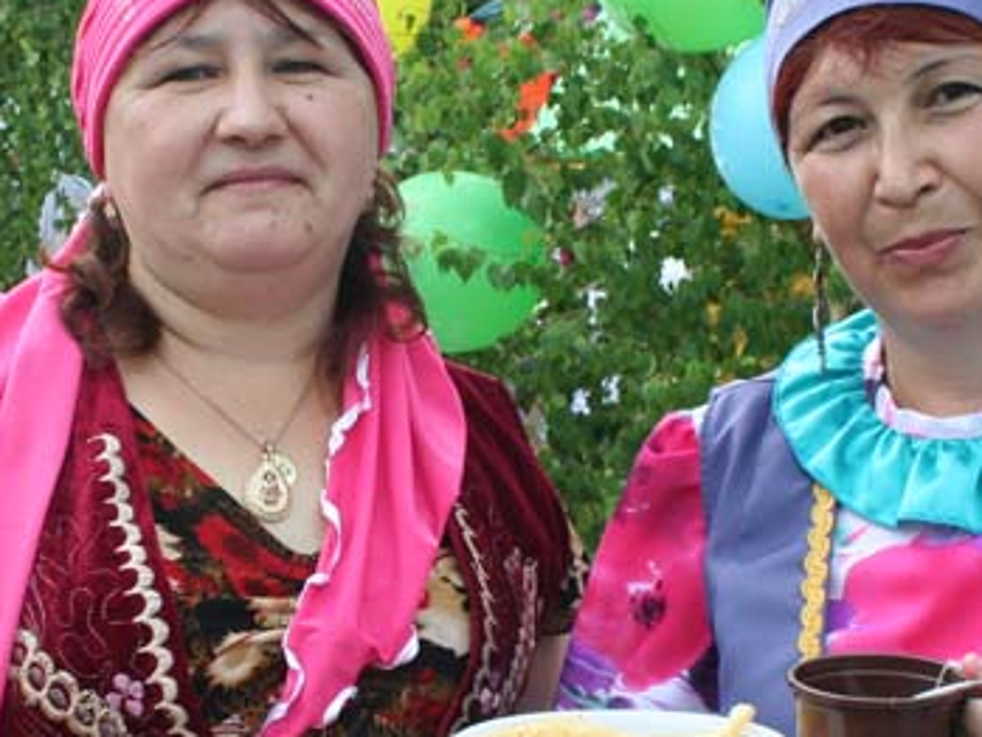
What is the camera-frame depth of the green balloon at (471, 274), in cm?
360.4
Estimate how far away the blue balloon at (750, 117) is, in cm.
299.6
